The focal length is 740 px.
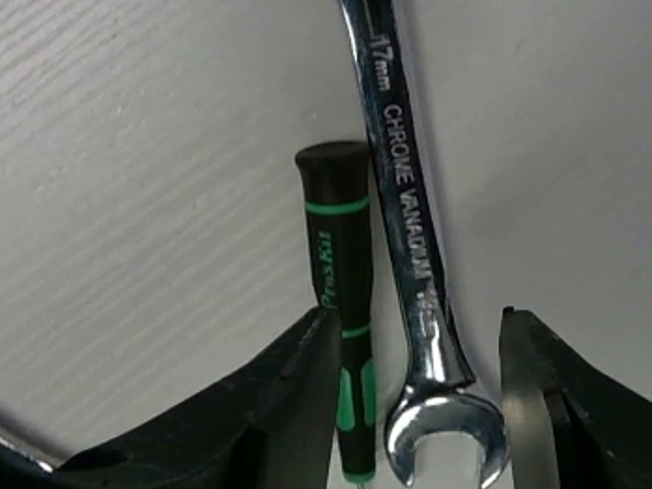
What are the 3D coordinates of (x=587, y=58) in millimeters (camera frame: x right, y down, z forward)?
(65, -46, 176)

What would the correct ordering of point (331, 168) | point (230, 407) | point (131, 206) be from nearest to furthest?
point (230, 407) < point (331, 168) < point (131, 206)

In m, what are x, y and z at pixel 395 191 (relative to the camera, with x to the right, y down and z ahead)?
(0.018, -0.014, 0.186)

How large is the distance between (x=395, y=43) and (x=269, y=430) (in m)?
0.115

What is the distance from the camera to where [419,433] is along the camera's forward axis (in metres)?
0.210

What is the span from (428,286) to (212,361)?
64 millimetres

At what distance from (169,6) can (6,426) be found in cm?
12.7

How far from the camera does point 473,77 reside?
17.9cm

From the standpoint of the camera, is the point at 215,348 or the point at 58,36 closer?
the point at 58,36

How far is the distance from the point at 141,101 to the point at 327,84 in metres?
0.046

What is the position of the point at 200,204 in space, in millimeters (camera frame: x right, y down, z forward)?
(-32, -10, 195)

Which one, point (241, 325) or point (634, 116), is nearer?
point (634, 116)

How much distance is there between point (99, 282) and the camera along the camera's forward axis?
0.669 ft

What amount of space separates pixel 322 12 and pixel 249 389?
0.107m

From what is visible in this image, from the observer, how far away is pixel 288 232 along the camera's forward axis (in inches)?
7.71

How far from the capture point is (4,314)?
209 mm

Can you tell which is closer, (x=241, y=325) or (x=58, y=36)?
(x=58, y=36)

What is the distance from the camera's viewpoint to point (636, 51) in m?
0.174

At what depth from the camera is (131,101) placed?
0.187 metres

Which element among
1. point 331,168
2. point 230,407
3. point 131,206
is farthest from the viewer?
point 131,206

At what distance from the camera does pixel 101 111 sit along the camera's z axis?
0.189m

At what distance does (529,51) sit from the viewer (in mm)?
176
